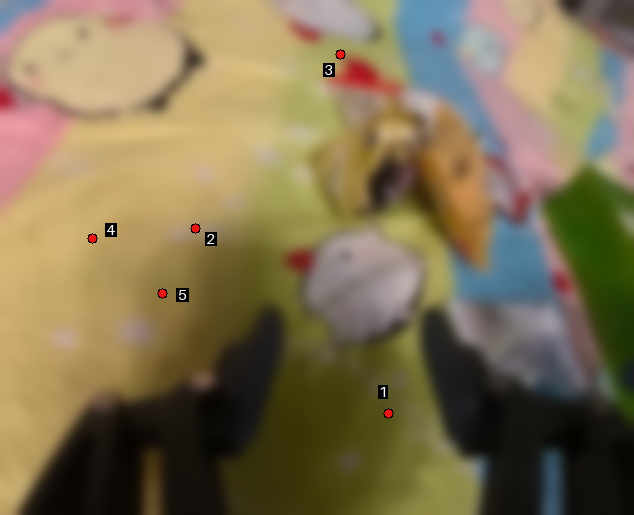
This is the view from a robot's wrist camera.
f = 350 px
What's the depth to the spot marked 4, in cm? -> Maybe 12.7 cm.
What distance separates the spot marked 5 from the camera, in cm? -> Maybe 13.2 cm.
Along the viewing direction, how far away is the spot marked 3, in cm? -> About 28.8 cm from the camera.
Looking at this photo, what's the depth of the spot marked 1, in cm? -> It's about 13.9 cm away.
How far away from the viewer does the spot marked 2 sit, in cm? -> Its depth is about 15.1 cm.
